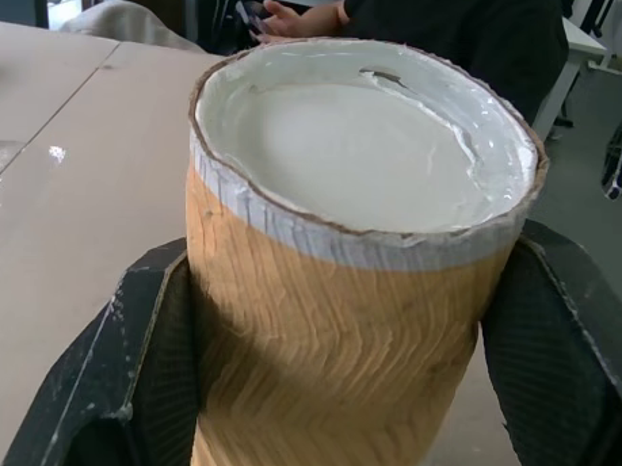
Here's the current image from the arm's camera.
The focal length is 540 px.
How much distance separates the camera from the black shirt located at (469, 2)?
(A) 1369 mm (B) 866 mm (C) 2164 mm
(B) 866 mm
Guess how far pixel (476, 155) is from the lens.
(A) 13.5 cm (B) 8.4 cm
(B) 8.4 cm
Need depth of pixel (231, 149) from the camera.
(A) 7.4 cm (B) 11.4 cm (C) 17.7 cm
(A) 7.4 cm
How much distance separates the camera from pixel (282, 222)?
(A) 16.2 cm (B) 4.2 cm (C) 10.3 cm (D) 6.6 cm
(D) 6.6 cm
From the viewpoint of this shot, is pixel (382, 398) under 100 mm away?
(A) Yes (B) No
(A) Yes
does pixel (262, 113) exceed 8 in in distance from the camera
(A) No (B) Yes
(A) No
